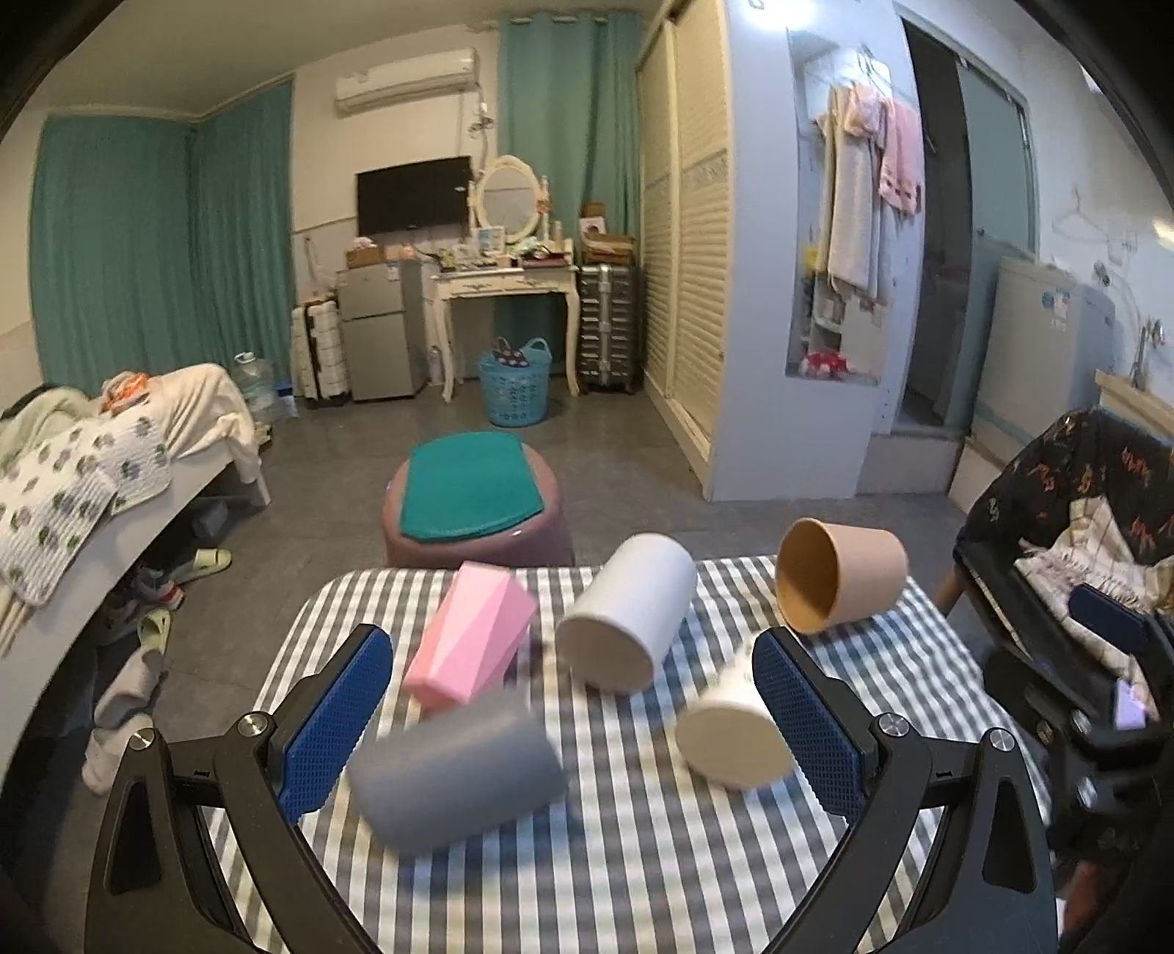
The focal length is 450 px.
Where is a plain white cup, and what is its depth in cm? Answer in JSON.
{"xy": [624, 609], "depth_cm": 26.1}
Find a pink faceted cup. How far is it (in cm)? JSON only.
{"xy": [473, 635], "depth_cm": 26.6}
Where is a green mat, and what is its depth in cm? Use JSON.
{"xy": [473, 500], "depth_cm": 58.6}
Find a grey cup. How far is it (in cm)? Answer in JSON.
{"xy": [456, 770], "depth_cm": 17.5}
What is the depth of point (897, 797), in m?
0.04
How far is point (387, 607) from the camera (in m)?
0.35
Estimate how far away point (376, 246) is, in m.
2.06
